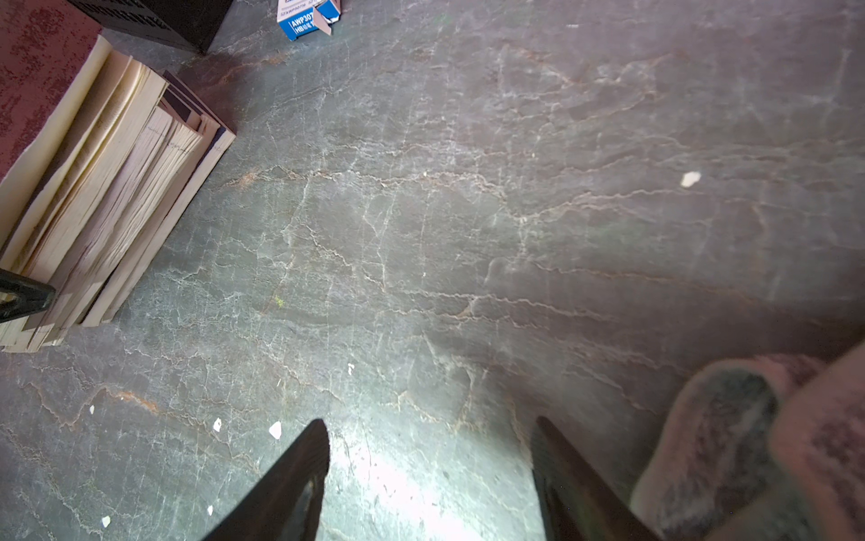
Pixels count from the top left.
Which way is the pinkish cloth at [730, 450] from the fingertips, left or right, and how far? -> 10.8 centimeters to the right.
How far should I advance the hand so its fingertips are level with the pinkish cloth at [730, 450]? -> 0.8 centimeters.
